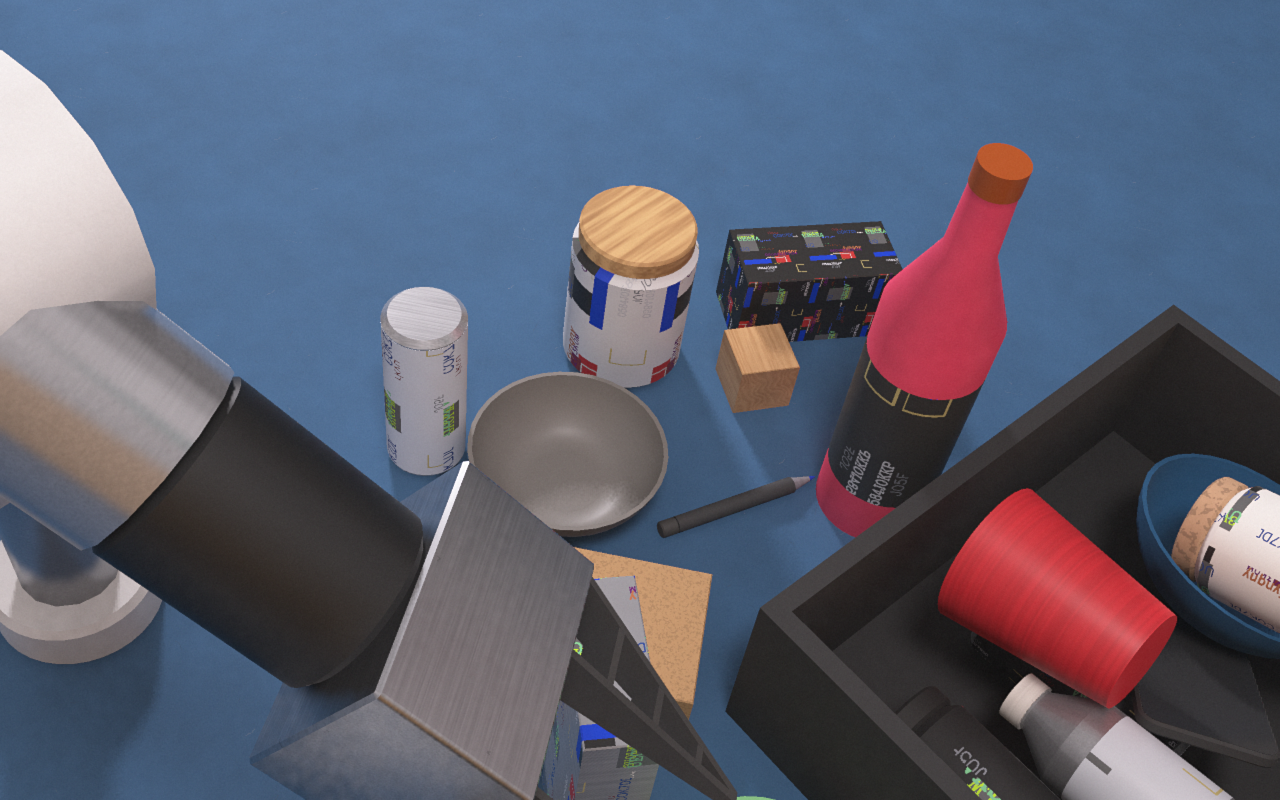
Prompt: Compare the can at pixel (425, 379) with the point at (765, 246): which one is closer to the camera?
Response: The can at pixel (425, 379)

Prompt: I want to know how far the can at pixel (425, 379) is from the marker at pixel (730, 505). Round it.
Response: Approximately 9 inches

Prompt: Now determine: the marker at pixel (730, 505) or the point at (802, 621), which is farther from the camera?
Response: The marker at pixel (730, 505)

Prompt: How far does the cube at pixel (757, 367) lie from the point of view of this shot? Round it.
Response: Approximately 38 inches

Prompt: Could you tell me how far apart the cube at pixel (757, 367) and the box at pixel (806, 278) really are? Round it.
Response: Approximately 3 inches

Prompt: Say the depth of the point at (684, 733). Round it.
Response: Approximately 17 inches

